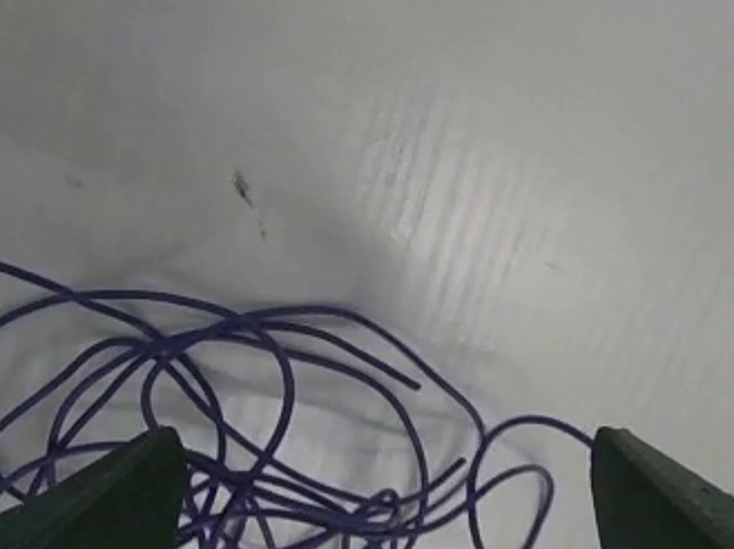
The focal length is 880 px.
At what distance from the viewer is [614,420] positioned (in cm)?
22.3

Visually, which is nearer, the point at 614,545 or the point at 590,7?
the point at 614,545

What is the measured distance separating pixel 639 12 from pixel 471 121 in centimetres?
4.5

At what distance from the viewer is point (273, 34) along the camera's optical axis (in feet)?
0.599

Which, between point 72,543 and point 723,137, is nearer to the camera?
point 72,543

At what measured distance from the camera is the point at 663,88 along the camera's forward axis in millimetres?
204

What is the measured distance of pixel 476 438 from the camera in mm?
214

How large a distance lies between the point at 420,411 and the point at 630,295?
0.195ft

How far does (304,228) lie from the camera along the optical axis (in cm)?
19.3

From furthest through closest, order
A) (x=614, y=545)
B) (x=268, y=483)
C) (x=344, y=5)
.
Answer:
(x=268, y=483)
(x=344, y=5)
(x=614, y=545)

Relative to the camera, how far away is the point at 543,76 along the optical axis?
0.197 meters

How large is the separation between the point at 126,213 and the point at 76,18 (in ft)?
0.126

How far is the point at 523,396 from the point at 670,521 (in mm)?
108

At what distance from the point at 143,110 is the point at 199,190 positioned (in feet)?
0.063

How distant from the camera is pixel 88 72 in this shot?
17.7 centimetres

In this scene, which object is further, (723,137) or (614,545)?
(723,137)

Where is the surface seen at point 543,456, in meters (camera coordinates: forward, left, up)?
(0.220, -0.045, -0.047)

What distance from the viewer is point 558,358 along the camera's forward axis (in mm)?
215

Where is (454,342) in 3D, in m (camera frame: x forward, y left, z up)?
(0.207, -0.021, -0.016)

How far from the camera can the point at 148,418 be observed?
0.639 feet

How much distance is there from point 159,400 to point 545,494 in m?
0.101

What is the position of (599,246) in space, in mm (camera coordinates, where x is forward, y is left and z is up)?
(210, -56, 7)

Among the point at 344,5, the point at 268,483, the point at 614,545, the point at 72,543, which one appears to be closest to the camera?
the point at 72,543
